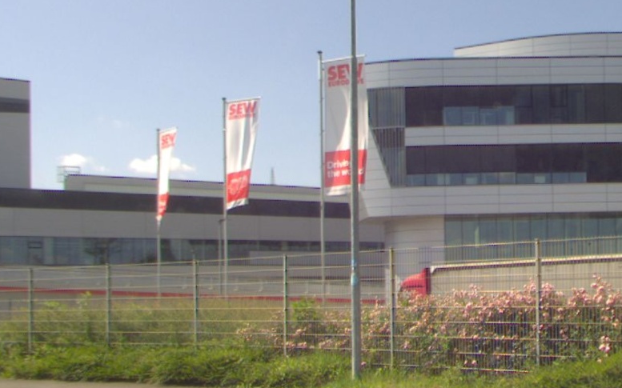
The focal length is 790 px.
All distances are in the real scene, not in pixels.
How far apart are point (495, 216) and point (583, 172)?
7.11m

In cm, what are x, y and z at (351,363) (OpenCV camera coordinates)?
(61, 241, 1155)

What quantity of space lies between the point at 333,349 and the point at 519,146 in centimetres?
4490

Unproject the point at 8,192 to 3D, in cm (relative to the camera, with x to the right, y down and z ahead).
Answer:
(-2833, 15, 8088)

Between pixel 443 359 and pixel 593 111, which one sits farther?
pixel 593 111

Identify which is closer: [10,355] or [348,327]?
[348,327]

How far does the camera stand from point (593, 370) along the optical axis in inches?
322

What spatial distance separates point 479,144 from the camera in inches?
2140

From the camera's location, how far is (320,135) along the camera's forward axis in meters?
25.2

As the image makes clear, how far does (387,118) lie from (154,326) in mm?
42457

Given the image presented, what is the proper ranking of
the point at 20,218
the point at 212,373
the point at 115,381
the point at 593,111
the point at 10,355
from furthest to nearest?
1. the point at 20,218
2. the point at 593,111
3. the point at 10,355
4. the point at 115,381
5. the point at 212,373

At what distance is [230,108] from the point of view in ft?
103

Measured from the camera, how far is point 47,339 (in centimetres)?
1644

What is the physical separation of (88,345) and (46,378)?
911 millimetres

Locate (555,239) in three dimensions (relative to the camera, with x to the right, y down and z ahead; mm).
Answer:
(3042, 529, 9485)

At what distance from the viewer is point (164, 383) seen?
13223 millimetres

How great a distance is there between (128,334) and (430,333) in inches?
260

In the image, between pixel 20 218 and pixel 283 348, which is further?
pixel 20 218

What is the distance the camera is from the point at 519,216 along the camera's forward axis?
184 feet

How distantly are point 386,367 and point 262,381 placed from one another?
203 centimetres

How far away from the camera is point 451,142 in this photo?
54.7 meters

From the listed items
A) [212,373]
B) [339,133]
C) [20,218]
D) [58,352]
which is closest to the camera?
[212,373]

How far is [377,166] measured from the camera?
2204 inches
